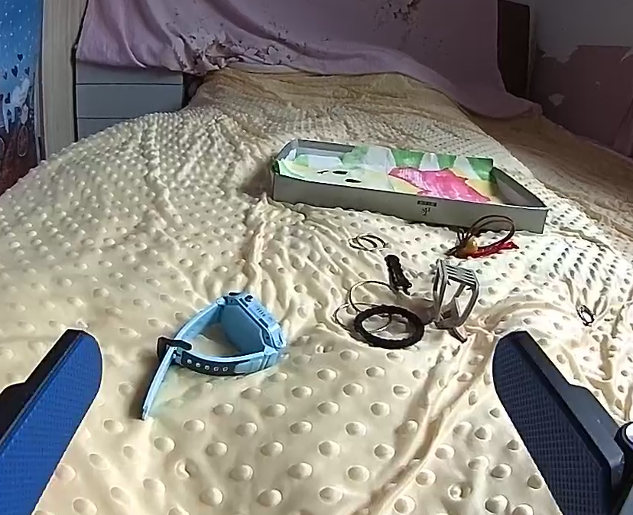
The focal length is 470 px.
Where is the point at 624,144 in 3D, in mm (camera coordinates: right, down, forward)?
(980, -324, 1226)

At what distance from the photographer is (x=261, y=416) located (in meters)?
0.267

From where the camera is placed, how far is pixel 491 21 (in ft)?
5.951

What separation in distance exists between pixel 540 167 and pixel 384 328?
3.290ft

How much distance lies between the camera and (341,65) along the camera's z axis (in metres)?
1.560

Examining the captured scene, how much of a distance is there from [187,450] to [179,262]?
0.187 meters

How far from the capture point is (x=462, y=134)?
43.26 inches

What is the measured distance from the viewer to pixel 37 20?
3.425 ft

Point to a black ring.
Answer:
[387,324]

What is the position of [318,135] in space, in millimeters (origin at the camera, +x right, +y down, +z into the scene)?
(4, -235, 890)

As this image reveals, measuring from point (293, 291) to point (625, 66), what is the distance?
1.561 m

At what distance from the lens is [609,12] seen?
131.9 cm

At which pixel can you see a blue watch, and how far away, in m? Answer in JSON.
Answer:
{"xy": [222, 343], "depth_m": 0.315}

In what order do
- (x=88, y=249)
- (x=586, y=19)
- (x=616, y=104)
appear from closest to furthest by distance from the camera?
(x=88, y=249) < (x=616, y=104) < (x=586, y=19)

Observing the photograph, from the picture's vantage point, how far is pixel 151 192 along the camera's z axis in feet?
1.682

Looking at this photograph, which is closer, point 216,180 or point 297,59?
point 216,180

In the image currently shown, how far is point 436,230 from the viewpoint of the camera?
54.2cm

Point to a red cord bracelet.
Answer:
(485, 239)

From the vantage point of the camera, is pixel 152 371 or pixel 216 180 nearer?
pixel 152 371

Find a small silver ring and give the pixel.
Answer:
(584, 314)

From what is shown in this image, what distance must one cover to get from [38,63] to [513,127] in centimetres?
164.5

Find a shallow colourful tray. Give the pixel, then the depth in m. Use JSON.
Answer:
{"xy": [408, 203], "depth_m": 0.540}
